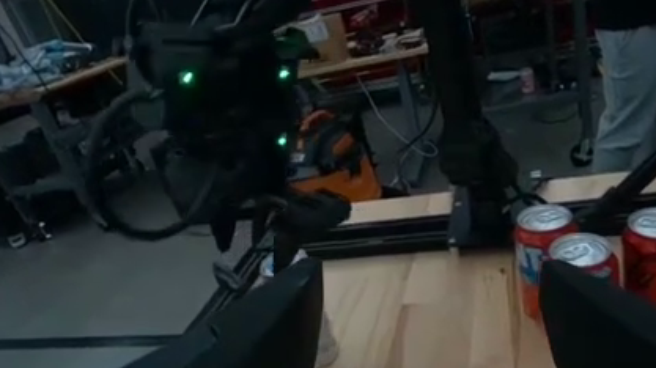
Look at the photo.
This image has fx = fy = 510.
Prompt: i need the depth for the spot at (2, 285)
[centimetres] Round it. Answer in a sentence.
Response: In this image, the depth of the spot at (2, 285) is roughly 327 centimetres.

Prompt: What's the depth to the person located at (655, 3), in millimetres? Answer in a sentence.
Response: The person located at (655, 3) lies at roughly 1343 millimetres from the camera.

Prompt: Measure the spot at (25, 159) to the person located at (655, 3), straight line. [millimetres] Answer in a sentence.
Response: The spot at (25, 159) and the person located at (655, 3) are 3867 millimetres apart.

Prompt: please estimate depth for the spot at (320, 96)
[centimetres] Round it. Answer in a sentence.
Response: From the viewpoint of this photo, the spot at (320, 96) is 377 centimetres away.

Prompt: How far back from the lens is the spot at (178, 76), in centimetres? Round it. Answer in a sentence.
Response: Relative to the camera, the spot at (178, 76) sits at a depth of 35 centimetres.

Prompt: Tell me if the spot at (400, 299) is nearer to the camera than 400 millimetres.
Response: No.

